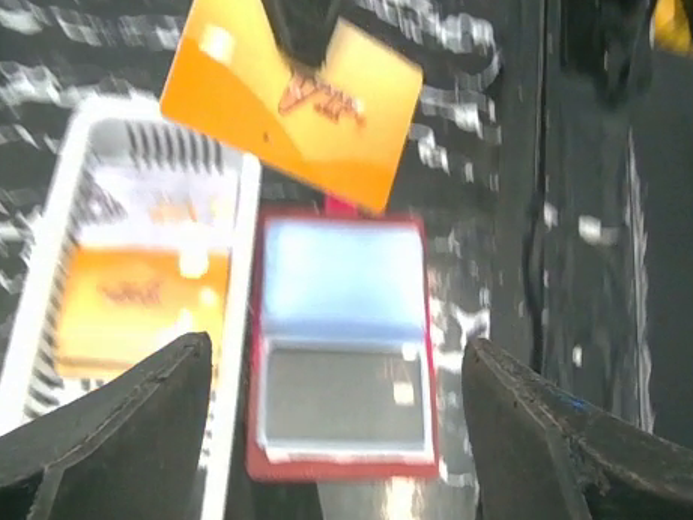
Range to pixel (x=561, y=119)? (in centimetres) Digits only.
46.0
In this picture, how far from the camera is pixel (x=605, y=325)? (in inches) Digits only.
15.7
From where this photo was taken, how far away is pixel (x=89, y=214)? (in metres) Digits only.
0.362
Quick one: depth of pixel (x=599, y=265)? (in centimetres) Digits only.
41.5
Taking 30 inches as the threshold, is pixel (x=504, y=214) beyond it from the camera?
No
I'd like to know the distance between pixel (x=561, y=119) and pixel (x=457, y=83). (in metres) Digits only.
0.077
